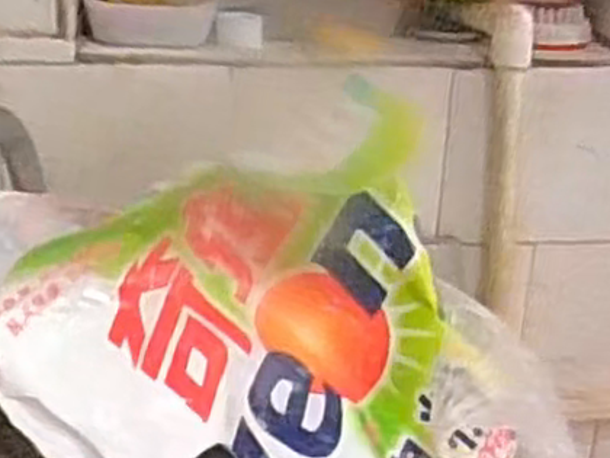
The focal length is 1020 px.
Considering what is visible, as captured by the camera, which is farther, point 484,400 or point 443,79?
point 443,79

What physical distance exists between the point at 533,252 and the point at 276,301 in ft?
0.759

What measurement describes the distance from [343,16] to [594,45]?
0.590ft

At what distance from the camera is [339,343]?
25.15 inches

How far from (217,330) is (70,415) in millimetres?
104

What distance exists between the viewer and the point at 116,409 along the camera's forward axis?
55.3cm

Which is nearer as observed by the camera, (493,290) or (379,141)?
(379,141)

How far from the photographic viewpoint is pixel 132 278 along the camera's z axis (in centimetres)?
59.6

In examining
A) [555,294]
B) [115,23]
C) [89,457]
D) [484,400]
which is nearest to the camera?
[89,457]

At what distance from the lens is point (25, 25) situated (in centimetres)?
65.7

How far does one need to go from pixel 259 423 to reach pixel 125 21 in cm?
29.1

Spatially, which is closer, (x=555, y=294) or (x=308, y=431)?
(x=308, y=431)

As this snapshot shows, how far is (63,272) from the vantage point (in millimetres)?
566

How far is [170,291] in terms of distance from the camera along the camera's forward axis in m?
0.604

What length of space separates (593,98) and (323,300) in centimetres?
25.7

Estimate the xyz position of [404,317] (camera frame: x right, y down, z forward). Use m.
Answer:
(0.062, 0.055, 0.634)

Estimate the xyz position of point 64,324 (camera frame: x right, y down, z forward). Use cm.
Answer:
(-12.8, 5.1, 55.4)

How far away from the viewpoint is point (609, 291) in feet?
2.650

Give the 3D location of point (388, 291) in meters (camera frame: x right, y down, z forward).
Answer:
(0.052, 0.039, 0.636)

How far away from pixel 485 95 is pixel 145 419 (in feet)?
1.045

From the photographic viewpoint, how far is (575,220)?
76.2cm

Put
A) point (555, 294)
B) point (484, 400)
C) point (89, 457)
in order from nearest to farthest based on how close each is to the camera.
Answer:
point (89, 457), point (484, 400), point (555, 294)

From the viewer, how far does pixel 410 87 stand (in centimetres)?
70.1
